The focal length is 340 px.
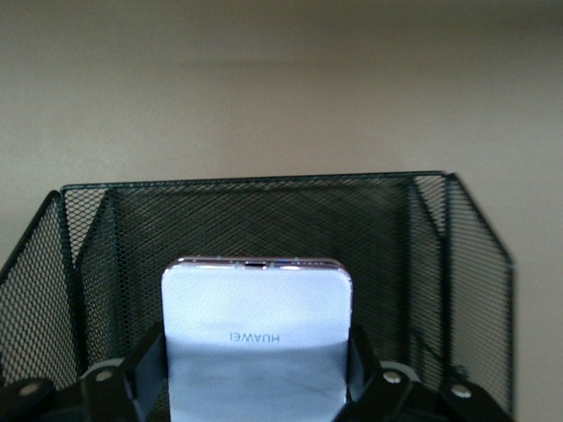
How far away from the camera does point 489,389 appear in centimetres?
18.8

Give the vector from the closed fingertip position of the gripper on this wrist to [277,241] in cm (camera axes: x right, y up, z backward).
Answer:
(0.6, 3.6, -11.7)

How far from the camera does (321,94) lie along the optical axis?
0.276 m

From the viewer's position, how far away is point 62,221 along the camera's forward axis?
0.195 m

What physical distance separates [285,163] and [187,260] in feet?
0.514

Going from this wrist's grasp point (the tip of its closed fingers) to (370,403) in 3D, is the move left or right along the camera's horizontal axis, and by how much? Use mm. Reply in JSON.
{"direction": "right", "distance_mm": 35}

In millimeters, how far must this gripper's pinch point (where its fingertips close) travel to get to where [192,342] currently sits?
37

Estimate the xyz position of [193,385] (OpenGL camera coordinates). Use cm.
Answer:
(-3.8, -7.3, -14.2)

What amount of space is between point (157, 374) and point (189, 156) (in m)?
0.177

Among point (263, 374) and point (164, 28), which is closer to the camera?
point (263, 374)

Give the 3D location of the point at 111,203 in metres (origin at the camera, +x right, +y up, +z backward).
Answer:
(-0.131, 0.007, -0.257)

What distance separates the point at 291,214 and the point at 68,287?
162 mm

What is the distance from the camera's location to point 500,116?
290 millimetres

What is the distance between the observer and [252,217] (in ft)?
0.909

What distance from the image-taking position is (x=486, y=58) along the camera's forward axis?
286mm

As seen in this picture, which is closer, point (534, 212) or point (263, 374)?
point (263, 374)

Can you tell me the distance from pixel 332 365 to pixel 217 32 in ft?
0.825

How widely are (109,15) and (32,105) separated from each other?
0.092m

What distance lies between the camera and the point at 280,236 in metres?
0.280

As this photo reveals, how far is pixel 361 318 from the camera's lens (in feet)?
0.958

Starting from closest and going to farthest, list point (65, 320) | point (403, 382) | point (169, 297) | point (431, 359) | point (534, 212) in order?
point (403, 382) < point (169, 297) < point (65, 320) < point (431, 359) < point (534, 212)

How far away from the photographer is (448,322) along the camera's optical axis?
8.92 inches

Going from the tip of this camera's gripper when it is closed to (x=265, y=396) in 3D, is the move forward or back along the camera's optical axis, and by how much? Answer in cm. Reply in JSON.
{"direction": "back", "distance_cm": 2.2}

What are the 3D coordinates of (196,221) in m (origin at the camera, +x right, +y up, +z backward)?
(-0.070, -0.008, -0.274)

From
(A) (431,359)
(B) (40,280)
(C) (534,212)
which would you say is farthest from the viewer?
(C) (534,212)

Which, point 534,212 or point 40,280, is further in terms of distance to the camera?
point 534,212

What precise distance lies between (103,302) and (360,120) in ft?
0.795
